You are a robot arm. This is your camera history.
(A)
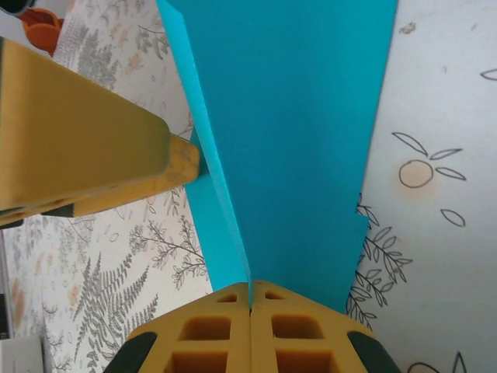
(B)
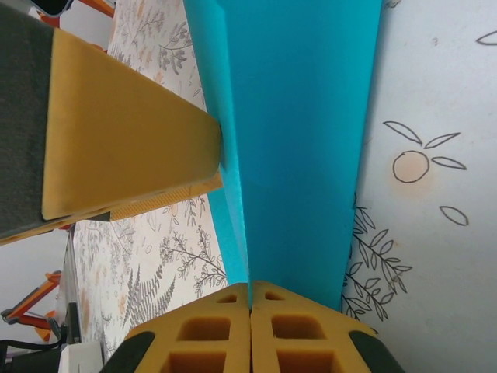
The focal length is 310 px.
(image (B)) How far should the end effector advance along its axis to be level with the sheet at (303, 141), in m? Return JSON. {"result_m": 0.010}
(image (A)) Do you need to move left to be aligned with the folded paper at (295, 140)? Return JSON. {"result": false}
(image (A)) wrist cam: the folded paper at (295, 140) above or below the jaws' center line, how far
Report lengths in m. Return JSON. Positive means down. {"down_m": -0.044}
